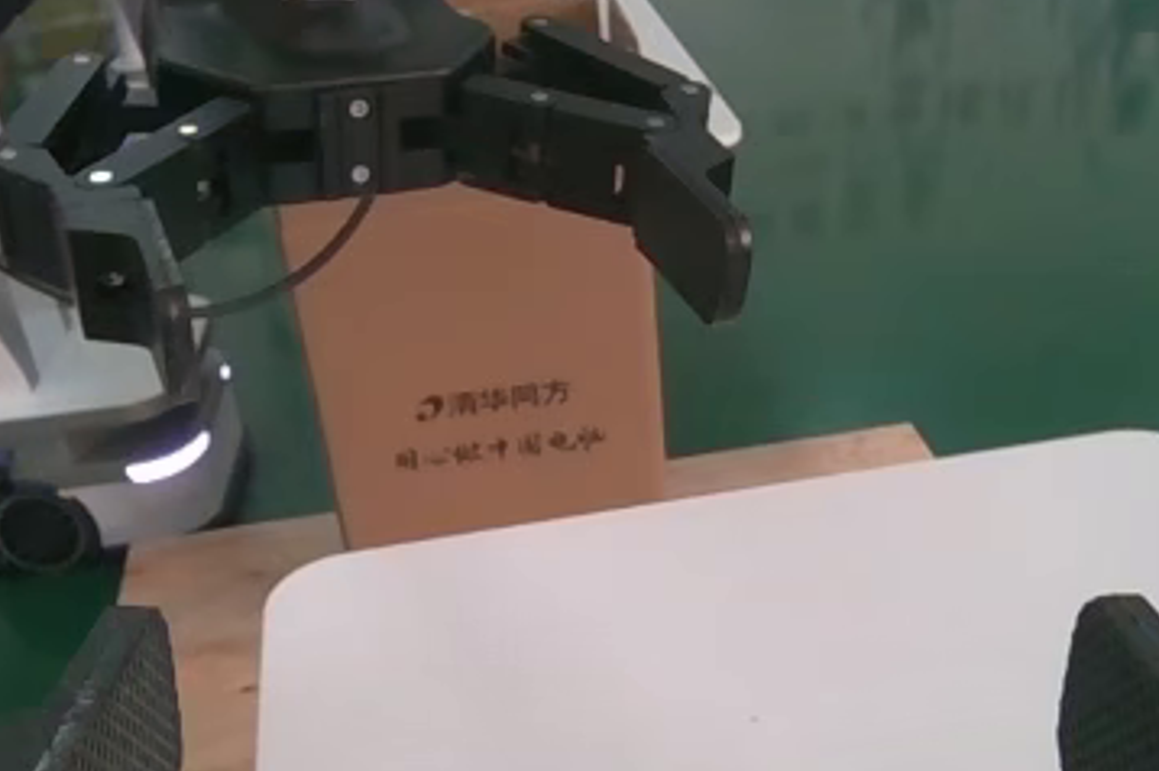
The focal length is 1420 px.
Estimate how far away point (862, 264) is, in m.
2.352
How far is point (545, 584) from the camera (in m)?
0.762
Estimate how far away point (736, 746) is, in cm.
64.9
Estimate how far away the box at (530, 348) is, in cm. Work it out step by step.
Physical span ≈ 35.2 cm
Edges: (312, 382), (654, 329)
Span in pixels = √((654 - 312)² + (382 - 329)²) = 346 px
Distance = focal length × physical span / span in pixels = 1420 × 35.2 / 346 = 144.5 cm
